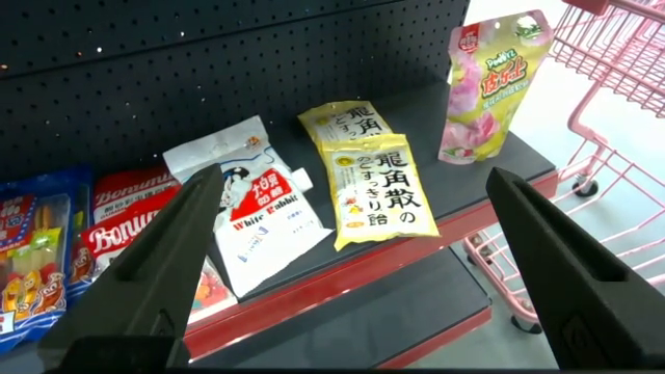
distance from camera to the white candy bag at (260, 213), in inches?
Answer: 16.2
Between pixel (326, 180) and the yellow candy bags at (379, 192), what's the distance, in inches?
Answer: 3.3
Is the yellow candy bags at (379, 192) less than 38 inches out from the lens?
Answer: Yes.
Pixel (292, 312) or pixel (390, 112), farther from camera?
Answer: pixel (390, 112)
Please tell me the depth of pixel (614, 72) as seen from the camera. [inches]
Answer: 19.5
What's nearer the camera in this picture, pixel (243, 131) or pixel (563, 114)?
Answer: pixel (243, 131)
Checking: how far is pixel (326, 180) from my camera right now, in inches?
Answer: 19.4
From the viewpoint of this shot, is pixel (607, 55) under 15 inches away?
Answer: No.
